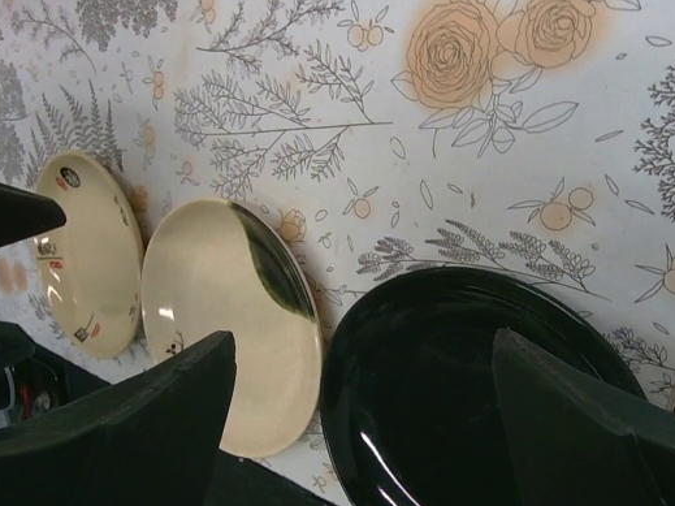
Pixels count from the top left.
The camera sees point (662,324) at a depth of 16.9 cm.
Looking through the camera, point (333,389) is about 24.7 cm away.
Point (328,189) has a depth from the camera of 25.3 cm.
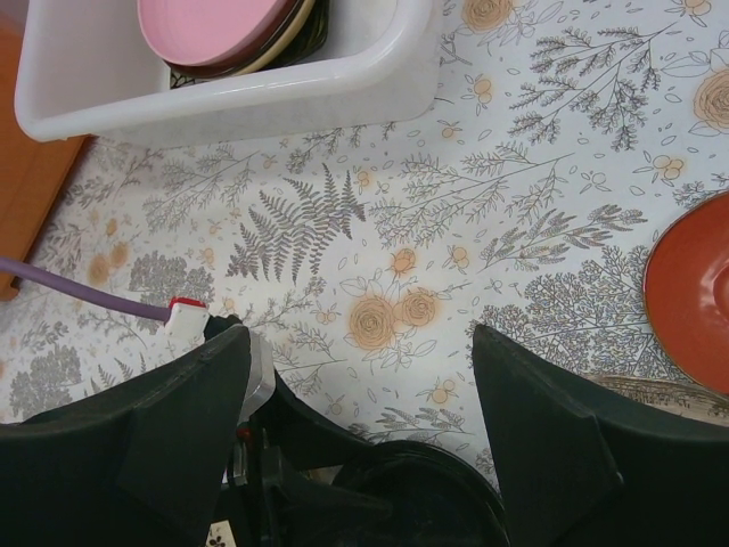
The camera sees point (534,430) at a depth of 9.5 cm.
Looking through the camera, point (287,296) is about 40.1 cm away.
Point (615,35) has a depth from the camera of 30.3 cm.
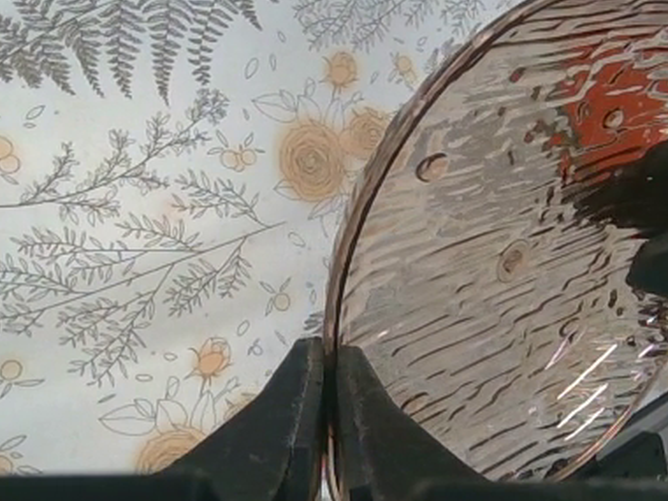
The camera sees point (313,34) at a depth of 37.7 cm.
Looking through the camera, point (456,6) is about 43.4 cm away.
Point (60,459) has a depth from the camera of 29.6 cm.
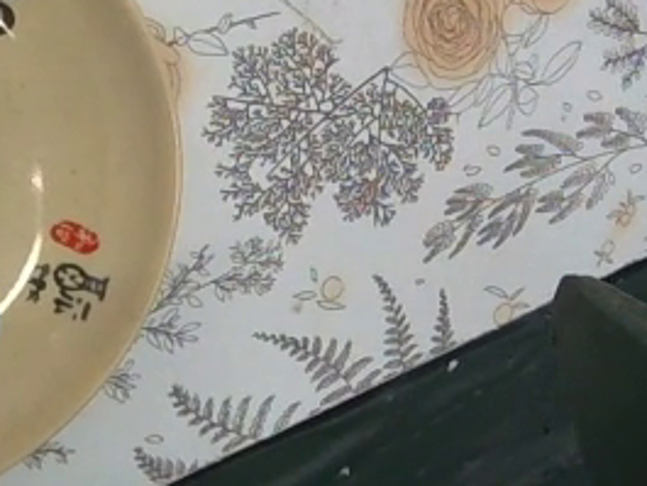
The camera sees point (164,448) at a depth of 27.2 cm.
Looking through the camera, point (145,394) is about 26.5 cm away.
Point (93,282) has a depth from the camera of 23.9 cm.
